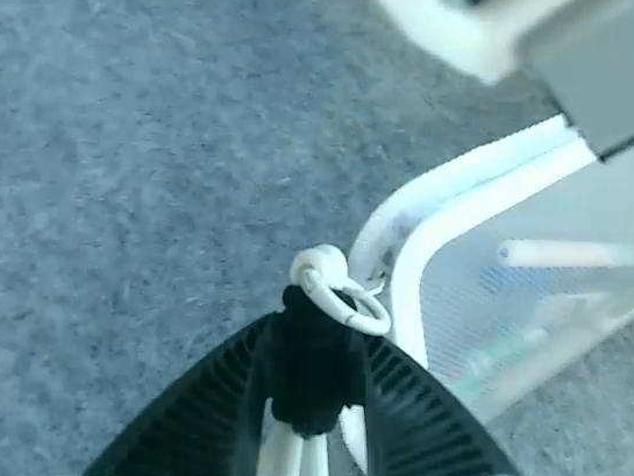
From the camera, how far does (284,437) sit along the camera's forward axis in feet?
0.417

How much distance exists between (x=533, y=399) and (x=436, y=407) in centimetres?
17.8

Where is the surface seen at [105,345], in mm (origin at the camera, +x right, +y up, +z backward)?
(-80, -41, -206)

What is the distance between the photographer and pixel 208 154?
25.8 centimetres

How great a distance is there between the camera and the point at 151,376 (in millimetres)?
205

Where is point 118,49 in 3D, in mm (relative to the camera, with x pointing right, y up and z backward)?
(-101, 96, -272)

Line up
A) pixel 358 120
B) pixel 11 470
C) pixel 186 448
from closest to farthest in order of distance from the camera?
pixel 186 448 → pixel 11 470 → pixel 358 120

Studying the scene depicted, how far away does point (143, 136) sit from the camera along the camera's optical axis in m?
0.253

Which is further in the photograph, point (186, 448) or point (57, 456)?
point (57, 456)

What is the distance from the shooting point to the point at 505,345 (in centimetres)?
25.5

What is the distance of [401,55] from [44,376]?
264 mm

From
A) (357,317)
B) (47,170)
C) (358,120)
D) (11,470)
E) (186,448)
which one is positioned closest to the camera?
(186,448)

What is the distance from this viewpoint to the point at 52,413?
0.190m

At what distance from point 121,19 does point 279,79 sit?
87 mm

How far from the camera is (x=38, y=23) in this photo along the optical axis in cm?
26.6

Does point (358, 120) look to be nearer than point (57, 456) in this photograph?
No

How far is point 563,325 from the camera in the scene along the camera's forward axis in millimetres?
271

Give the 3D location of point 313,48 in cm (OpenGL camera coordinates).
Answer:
(-0.2, 11.3, -31.2)

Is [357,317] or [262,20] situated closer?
[357,317]

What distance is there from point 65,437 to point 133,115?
14.5 centimetres

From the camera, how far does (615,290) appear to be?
29.3 cm

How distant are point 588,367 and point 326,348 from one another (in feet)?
0.670

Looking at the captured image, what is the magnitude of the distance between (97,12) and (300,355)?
243 millimetres
